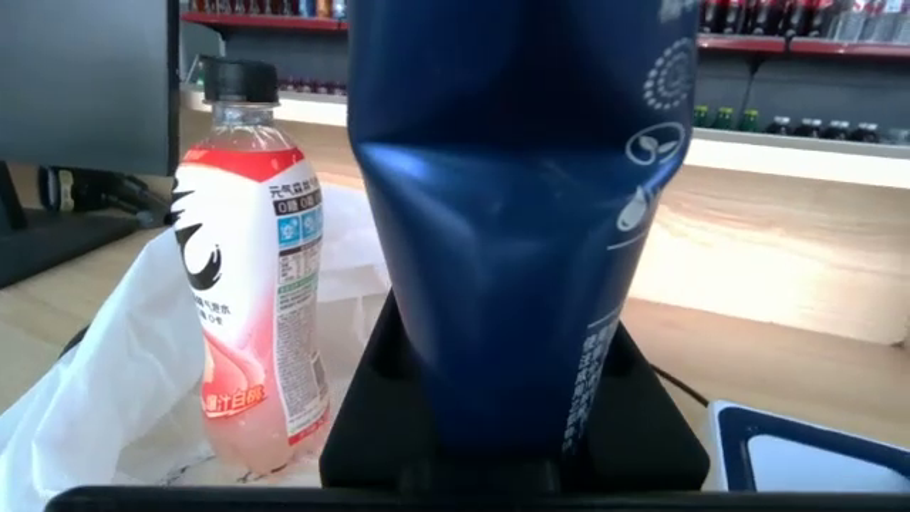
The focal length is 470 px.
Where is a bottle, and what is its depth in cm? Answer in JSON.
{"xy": [250, 270], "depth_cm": 21.0}
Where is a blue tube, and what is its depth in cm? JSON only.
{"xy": [514, 214], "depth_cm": 4.9}
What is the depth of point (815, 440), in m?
0.23
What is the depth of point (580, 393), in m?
0.06
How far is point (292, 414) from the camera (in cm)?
24.8
